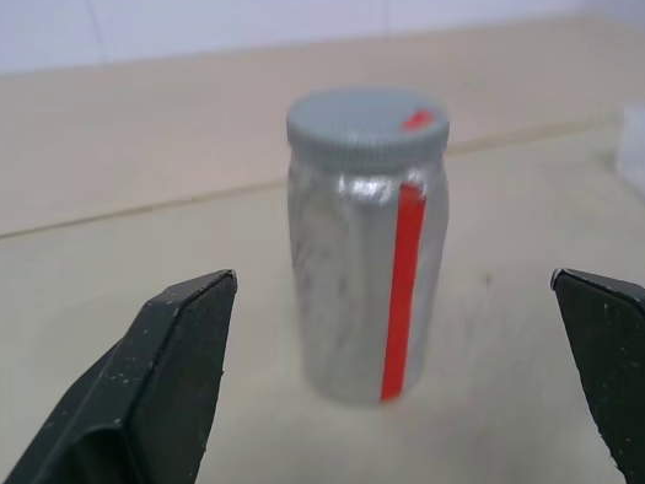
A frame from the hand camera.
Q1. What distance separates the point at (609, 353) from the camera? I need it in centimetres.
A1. 8.0 cm

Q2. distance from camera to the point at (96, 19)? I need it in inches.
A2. 22.7 in

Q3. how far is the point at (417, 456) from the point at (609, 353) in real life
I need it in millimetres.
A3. 92 mm

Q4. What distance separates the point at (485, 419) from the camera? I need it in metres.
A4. 0.165 m

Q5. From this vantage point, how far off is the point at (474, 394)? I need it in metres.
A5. 0.174 m

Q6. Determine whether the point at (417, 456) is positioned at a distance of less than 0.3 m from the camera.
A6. yes

